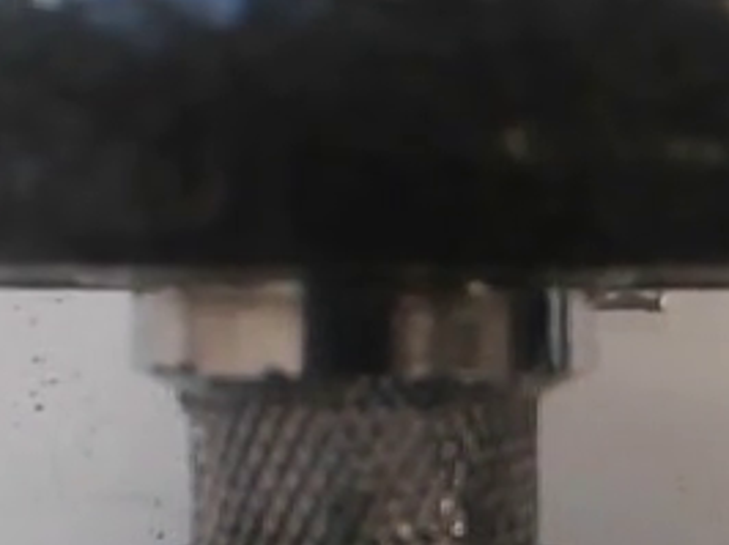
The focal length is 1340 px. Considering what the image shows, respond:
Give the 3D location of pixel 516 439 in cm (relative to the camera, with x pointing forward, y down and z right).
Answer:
(8.5, 1.1, 1.0)

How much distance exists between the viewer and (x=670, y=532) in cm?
16.4

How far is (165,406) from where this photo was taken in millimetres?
143

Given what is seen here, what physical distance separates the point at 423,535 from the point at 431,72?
37 millimetres

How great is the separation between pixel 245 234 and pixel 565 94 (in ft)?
0.046

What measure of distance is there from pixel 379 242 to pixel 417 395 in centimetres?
2.7

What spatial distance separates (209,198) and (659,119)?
0.018 m

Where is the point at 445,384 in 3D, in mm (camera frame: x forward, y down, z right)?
(80, 7, 5)

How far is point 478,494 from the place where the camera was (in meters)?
0.083

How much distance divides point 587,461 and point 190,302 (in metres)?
0.097

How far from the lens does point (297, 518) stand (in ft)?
0.267

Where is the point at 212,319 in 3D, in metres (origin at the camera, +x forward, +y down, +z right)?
(0.078, 0.003, -0.009)

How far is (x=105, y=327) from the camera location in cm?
14.4

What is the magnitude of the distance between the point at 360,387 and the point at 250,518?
0.011 m

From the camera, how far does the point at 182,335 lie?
7.9 centimetres

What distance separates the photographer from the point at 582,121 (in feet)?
0.177

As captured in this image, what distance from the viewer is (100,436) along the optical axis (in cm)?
14.2

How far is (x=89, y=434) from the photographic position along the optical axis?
0.466 ft
